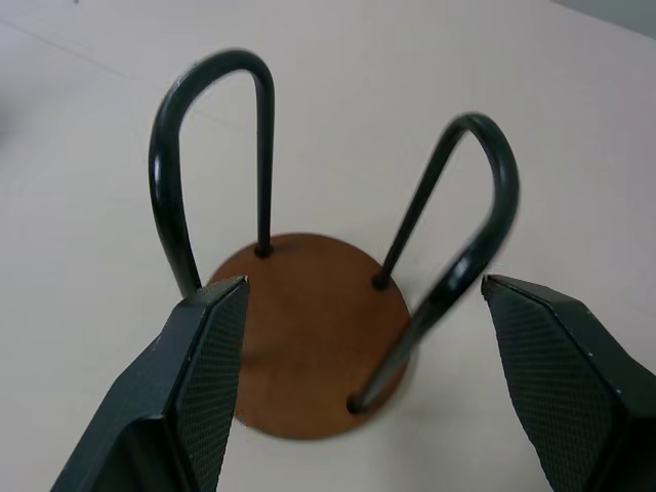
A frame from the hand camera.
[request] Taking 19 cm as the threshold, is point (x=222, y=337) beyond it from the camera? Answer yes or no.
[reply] No
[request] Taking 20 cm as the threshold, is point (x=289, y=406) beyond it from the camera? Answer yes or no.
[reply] No
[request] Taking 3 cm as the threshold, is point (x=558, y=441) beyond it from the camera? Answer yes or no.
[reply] Yes
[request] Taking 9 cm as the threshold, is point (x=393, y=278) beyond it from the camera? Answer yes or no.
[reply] Yes
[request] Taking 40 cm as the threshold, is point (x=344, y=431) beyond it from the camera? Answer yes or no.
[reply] No
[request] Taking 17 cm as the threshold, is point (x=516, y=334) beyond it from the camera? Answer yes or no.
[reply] No
